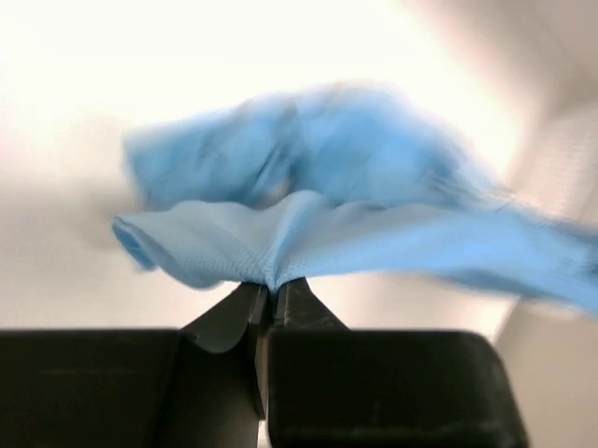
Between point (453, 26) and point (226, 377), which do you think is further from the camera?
point (453, 26)

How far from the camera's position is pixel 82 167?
0.315m

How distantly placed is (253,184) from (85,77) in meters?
0.164

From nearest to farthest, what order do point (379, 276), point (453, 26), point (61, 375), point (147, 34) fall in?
point (61, 375) → point (147, 34) → point (453, 26) → point (379, 276)

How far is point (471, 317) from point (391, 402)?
0.743 meters

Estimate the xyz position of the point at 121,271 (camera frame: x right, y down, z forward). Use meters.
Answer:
(-0.167, 0.043, 0.360)

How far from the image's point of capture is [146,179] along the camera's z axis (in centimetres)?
33.9

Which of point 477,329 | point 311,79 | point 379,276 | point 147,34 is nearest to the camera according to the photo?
point 147,34

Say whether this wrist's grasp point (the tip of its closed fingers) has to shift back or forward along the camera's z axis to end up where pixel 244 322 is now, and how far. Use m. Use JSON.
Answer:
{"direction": "back", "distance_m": 0.066}

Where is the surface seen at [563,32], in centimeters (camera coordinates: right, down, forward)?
(37.8, -27.2, 50.6)

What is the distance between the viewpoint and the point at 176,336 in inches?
1.39

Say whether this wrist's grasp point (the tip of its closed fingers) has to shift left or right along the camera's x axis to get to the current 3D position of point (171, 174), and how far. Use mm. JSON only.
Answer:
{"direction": "left", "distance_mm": 107}

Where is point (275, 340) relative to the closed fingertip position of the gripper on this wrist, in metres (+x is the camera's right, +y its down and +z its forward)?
(0.004, -0.006, -0.114)

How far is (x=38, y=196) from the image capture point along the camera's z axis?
1.010ft

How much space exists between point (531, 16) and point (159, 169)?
0.529 m

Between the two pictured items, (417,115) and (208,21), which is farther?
(417,115)

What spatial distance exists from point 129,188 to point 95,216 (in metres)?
0.039

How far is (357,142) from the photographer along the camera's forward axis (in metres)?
0.382

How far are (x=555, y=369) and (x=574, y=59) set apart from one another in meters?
0.572

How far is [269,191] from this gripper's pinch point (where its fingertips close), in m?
0.212

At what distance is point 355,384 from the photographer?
1.23 inches

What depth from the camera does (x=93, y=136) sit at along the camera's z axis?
312 mm

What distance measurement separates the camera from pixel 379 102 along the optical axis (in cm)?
42.4

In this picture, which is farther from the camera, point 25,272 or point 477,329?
point 477,329

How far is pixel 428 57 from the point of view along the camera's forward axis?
0.441 metres

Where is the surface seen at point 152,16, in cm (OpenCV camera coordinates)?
(-11.6, -17.6, 30.2)

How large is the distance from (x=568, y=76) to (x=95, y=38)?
0.663 meters
